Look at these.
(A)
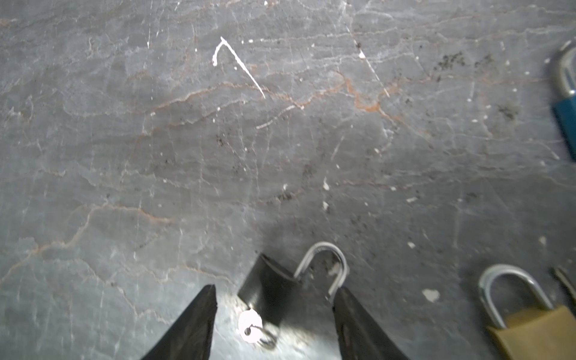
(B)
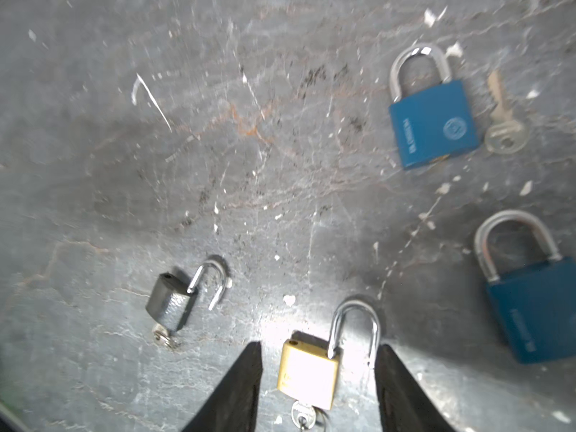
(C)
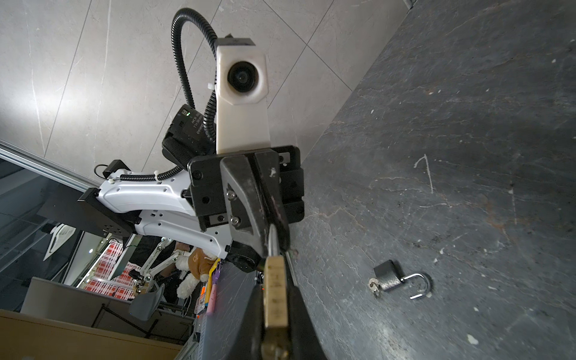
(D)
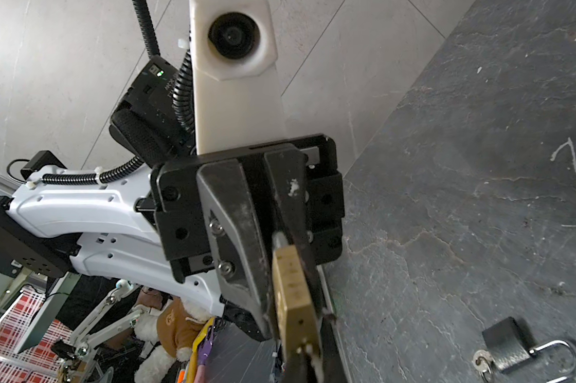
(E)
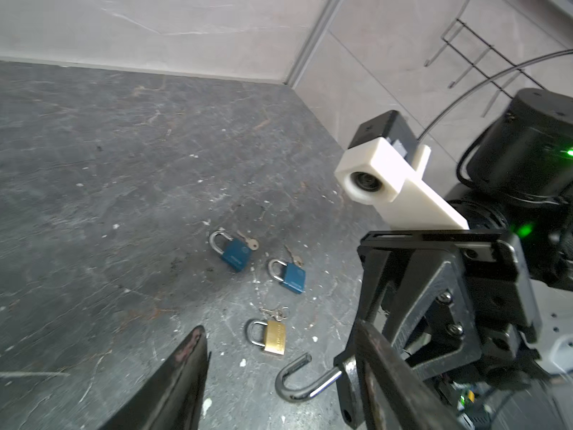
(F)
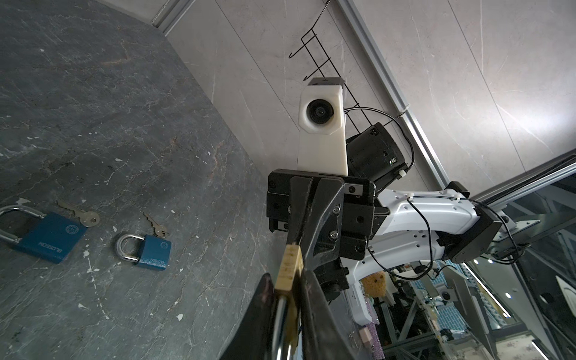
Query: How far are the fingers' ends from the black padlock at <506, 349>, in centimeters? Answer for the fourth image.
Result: 24.8 centimetres
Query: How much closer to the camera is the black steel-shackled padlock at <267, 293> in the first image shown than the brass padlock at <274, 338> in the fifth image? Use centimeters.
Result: 18.8 centimetres
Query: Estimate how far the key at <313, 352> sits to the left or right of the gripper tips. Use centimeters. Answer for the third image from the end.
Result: 0.1 centimetres to the right
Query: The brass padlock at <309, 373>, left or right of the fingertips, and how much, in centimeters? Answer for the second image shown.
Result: 0.4 centimetres to the left
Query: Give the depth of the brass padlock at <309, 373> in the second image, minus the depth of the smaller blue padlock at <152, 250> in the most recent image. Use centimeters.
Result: -12.0 centimetres
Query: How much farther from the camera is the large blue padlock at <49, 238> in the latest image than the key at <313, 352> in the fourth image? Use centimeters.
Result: 10.2 centimetres
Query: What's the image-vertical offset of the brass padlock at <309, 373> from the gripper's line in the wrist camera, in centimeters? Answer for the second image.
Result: 5.4 centimetres down
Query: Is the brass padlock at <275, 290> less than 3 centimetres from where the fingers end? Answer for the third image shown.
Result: yep
